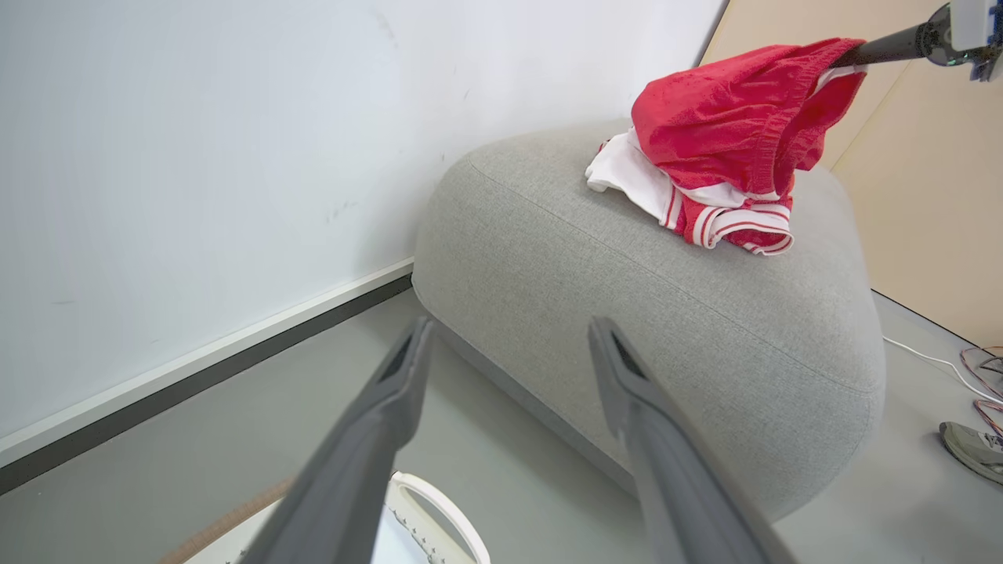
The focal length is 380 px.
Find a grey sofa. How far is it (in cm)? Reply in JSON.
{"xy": [744, 329], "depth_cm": 35.3}
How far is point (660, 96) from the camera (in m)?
0.400
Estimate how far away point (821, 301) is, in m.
0.376
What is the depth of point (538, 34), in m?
0.641
